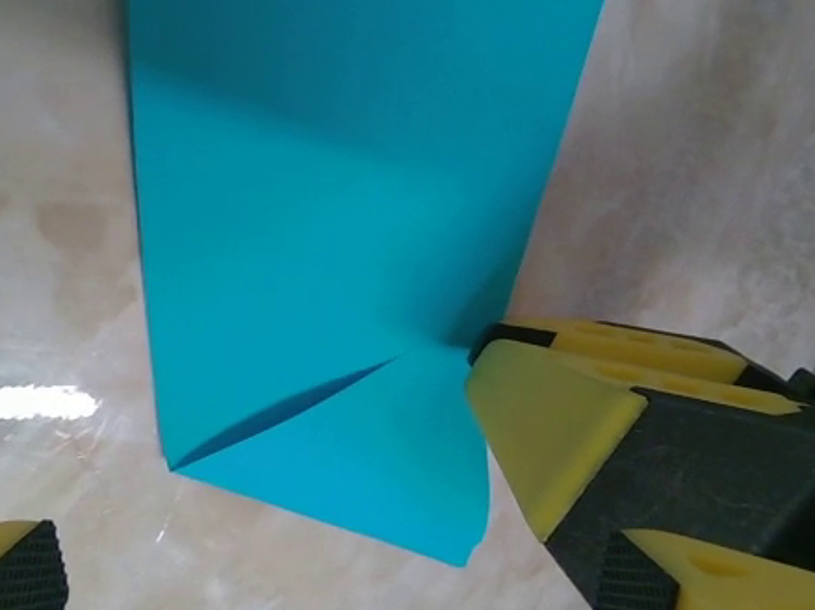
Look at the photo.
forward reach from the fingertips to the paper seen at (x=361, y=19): 55 millimetres.
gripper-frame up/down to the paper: 60 millimetres up.
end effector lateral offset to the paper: 4 millimetres right.
